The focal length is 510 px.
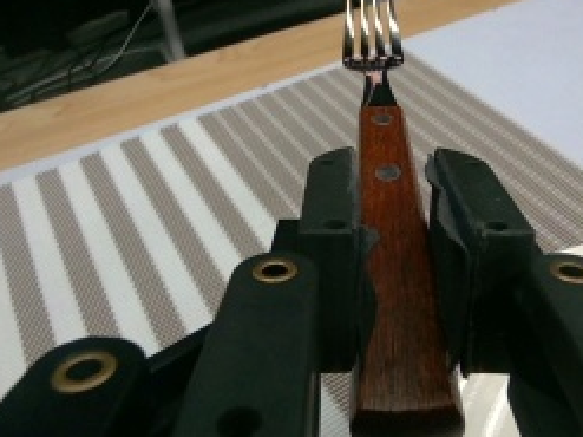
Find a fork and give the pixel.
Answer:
(388, 204)

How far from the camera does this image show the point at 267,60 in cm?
38.5

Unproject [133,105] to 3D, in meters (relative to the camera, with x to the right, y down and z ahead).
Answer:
(-0.103, -0.076, 0.357)

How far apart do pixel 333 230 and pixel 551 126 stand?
0.251m

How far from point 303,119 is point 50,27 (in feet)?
4.862

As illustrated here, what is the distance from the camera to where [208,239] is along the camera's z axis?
0.798 feet

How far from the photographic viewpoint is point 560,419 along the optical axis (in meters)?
0.061

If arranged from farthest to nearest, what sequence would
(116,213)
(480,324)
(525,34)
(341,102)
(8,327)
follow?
1. (525,34)
2. (341,102)
3. (116,213)
4. (8,327)
5. (480,324)

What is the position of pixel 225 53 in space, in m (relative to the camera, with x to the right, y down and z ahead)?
(-0.050, -0.128, 0.407)

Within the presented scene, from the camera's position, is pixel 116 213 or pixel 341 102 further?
pixel 341 102

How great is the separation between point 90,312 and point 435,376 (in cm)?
17.5

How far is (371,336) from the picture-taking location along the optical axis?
3.45 inches

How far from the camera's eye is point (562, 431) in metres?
0.060

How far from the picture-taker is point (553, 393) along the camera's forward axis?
6.3cm

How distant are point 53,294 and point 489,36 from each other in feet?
1.050

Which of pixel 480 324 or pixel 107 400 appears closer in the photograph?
pixel 107 400

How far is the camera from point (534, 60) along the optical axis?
12.98 inches

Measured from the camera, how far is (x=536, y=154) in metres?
0.262
